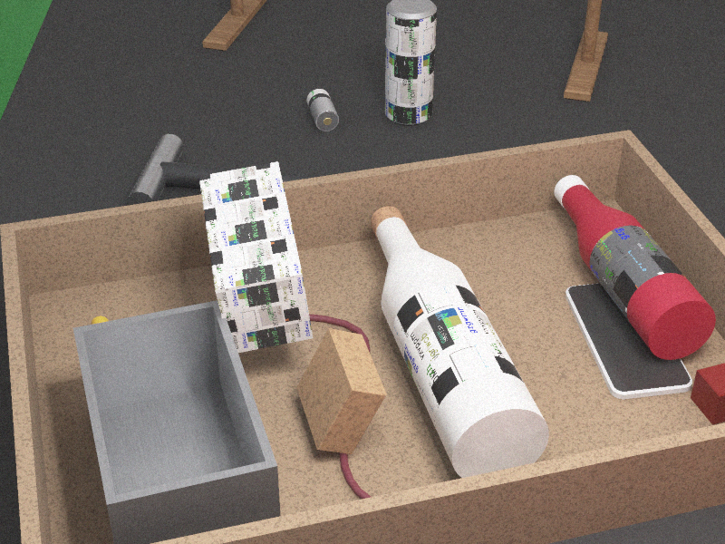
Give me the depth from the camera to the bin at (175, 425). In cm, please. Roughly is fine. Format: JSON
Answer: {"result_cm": 96}
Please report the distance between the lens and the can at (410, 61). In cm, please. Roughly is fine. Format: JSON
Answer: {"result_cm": 128}
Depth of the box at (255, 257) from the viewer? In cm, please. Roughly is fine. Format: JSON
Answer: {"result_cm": 93}
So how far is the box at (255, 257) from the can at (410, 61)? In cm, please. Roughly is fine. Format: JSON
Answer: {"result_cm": 43}
